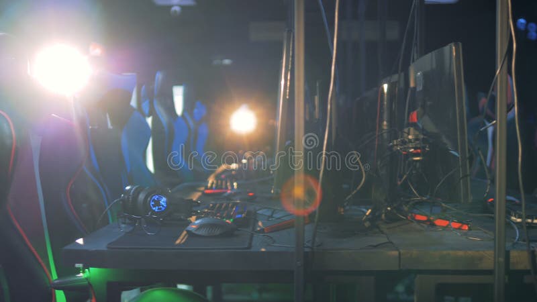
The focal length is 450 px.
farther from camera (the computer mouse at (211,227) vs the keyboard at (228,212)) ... The keyboard.
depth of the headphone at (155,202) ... 112.7 centimetres.
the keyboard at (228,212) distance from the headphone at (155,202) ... 19.5 centimetres.
